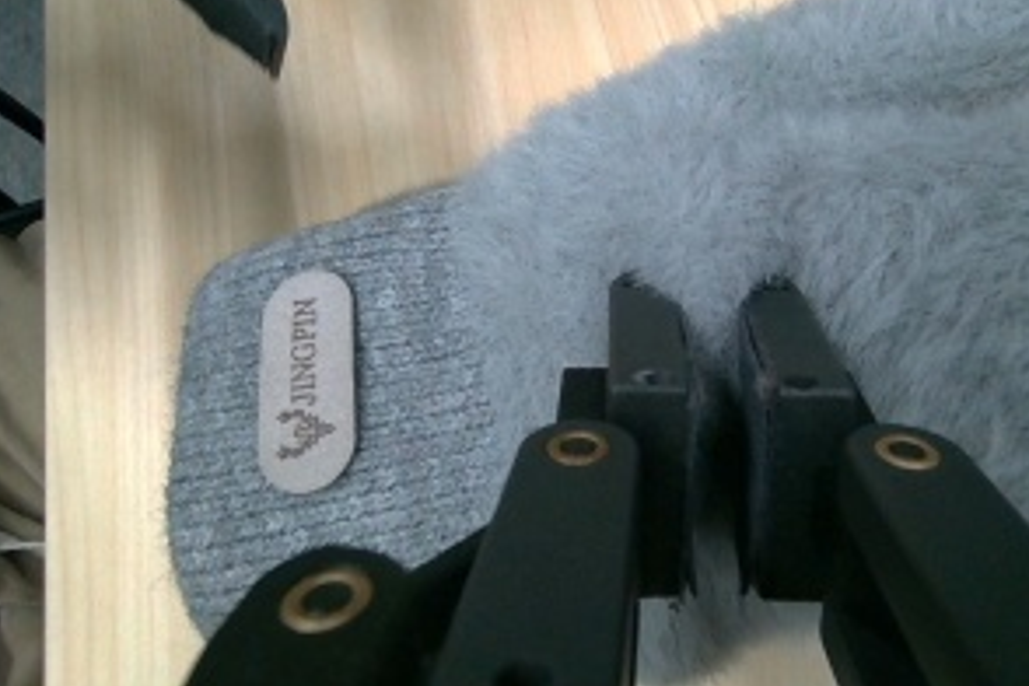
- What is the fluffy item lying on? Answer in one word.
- Table
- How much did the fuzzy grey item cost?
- Can't tell from the photo.
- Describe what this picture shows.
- A black two-fingered gripper is over a fluffy grey item with a ribbed knit cuff and a JINGPIN label, lying on a light wooden surface.
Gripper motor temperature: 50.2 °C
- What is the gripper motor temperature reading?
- 50.2 °C
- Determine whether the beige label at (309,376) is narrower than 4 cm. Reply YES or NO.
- YES
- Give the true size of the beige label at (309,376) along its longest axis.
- approx. 6.4 cm
